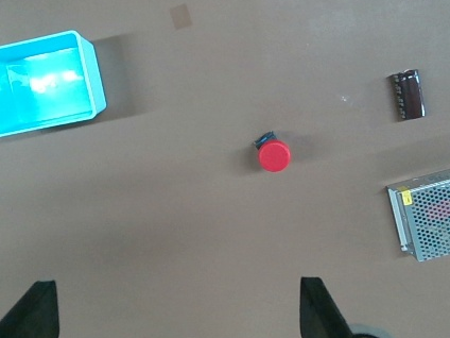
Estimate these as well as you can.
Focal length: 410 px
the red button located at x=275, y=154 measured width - 39 millimetres
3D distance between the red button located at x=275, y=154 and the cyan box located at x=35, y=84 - 344 millimetres
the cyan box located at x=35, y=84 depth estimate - 573 millimetres
